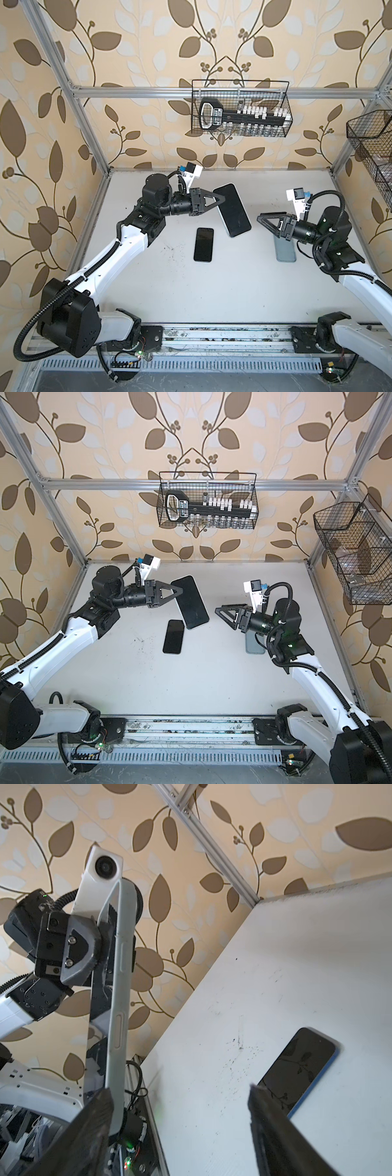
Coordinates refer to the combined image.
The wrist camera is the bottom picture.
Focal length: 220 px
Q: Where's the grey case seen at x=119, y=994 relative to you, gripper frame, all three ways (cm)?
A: Left: 3.5 cm, up: 2.1 cm, forward: 4.7 cm.
